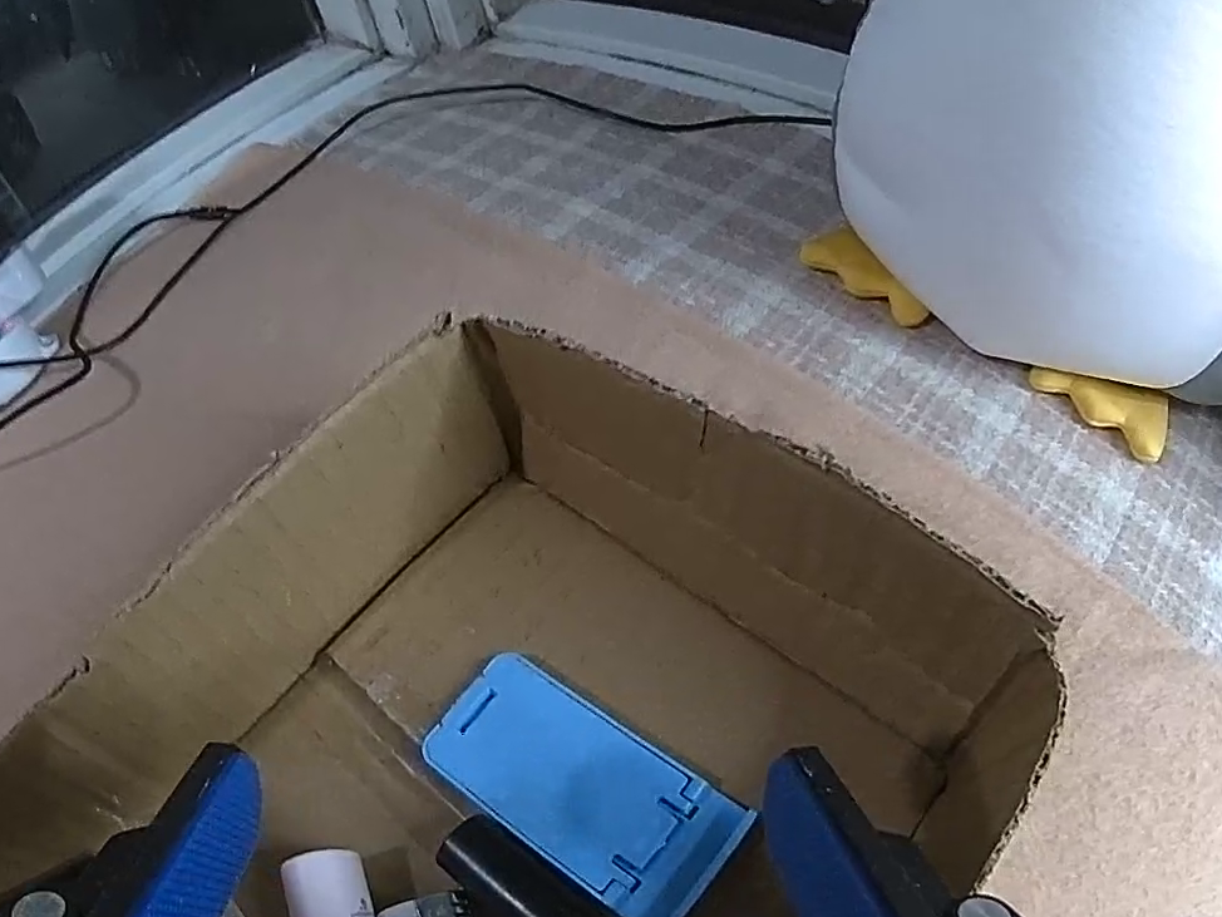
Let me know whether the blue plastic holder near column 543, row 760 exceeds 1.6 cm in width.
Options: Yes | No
Yes
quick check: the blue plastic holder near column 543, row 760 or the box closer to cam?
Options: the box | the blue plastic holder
the blue plastic holder
